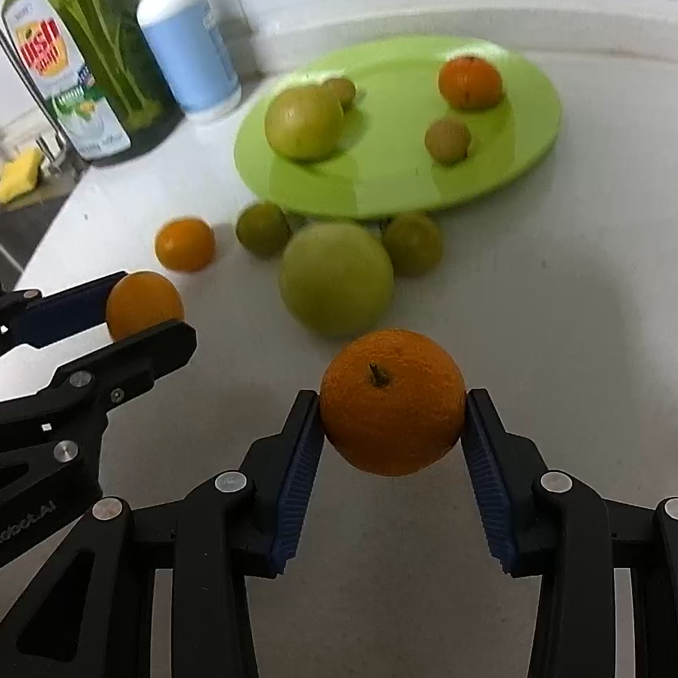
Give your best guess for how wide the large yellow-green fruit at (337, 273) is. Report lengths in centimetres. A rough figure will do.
5

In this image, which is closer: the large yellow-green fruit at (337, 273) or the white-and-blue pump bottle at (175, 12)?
large yellow-green fruit

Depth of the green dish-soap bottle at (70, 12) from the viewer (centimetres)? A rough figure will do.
21

